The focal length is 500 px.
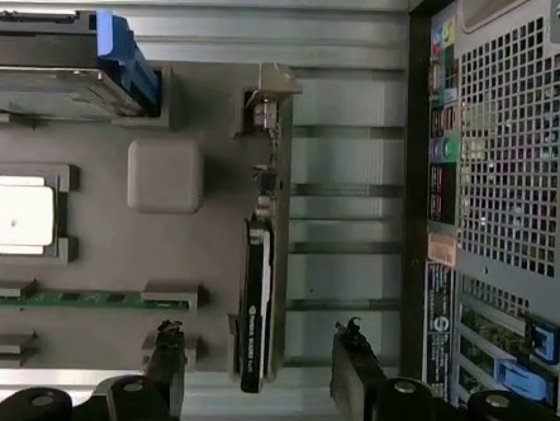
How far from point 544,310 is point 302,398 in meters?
0.188

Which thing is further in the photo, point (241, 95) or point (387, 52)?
point (387, 52)

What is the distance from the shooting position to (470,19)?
28.2 centimetres

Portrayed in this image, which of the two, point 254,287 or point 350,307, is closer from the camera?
point 254,287

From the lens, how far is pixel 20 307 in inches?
11.53

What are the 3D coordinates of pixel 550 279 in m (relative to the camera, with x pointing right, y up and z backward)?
(0.111, -0.028, -0.216)

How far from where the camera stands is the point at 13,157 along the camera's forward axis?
0.313 m

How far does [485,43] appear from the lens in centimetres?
26.5

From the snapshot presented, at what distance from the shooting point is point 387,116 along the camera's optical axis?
347 mm

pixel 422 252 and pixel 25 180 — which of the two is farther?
pixel 422 252

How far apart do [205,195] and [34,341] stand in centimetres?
15.1

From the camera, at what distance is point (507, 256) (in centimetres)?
24.8

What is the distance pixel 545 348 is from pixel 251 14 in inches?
10.07

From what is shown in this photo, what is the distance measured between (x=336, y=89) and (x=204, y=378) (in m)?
0.218

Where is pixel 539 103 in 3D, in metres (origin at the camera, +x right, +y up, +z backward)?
(0.111, 0.046, -0.222)

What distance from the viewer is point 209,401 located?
347mm

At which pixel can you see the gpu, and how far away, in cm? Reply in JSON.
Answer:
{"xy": [254, 289], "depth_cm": 26.2}

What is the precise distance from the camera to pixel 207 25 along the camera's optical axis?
12.95 inches
